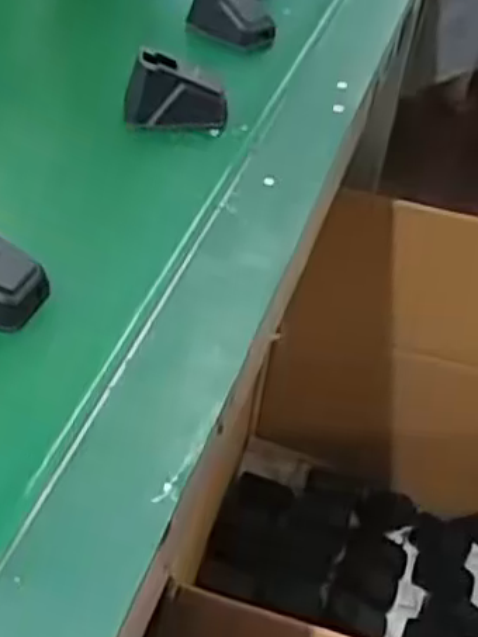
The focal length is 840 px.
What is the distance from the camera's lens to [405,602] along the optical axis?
3.055 feet

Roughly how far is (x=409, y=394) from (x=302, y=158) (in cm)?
30.7

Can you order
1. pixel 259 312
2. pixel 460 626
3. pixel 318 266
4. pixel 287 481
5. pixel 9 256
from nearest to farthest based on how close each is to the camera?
1. pixel 9 256
2. pixel 259 312
3. pixel 318 266
4. pixel 460 626
5. pixel 287 481

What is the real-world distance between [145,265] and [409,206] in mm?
576

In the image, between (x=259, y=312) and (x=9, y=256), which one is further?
(x=259, y=312)

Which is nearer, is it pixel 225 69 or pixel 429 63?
pixel 225 69

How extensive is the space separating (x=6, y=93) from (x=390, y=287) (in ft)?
1.86

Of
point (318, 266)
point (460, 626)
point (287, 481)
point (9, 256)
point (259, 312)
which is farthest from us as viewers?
point (287, 481)

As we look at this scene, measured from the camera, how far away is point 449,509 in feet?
3.26

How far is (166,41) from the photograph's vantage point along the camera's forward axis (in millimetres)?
933

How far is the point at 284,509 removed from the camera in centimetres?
99.4

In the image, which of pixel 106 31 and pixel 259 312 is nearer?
pixel 259 312

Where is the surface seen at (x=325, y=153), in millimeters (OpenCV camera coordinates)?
(100, -192, 1008)

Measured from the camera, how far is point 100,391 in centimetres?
40.7

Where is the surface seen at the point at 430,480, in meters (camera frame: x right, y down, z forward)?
(0.219, 0.186, 0.971)

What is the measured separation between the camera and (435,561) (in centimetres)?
96.8

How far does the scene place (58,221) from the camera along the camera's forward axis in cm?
119.0

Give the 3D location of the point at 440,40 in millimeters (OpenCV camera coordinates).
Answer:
(206, -285, 900)

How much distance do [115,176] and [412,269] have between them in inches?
19.17

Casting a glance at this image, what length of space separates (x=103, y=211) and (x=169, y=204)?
0.10m

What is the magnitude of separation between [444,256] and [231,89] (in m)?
0.27

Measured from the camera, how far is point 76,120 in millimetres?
1087

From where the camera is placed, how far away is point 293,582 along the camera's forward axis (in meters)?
0.92
